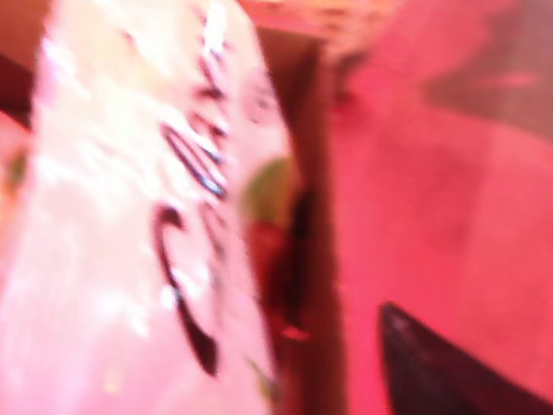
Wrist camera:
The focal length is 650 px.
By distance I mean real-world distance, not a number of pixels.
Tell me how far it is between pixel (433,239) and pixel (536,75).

112 millimeters

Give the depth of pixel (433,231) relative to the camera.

254 millimeters

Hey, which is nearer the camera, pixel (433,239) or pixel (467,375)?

pixel (467,375)

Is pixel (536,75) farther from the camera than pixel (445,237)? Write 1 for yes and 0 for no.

1

